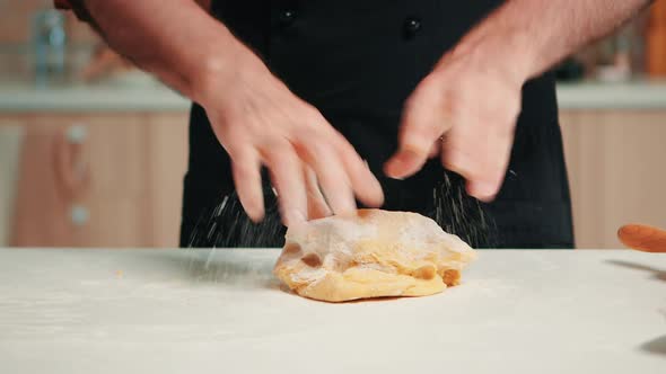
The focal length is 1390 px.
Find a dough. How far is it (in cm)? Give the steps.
Pixel: (371, 257)
Edges: (279, 259), (475, 255)
Size in pixels = sqrt((475 - 279)^2 + (259 - 255)^2) = 196 px
Actual size ≈ 17.0 cm
Depth = focal length * actual size / size in pixels = 1390 * 17.0 / 196 = 120.6 cm
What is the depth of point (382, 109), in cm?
159.3
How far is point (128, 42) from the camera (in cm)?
144.7
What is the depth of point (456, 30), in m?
1.594
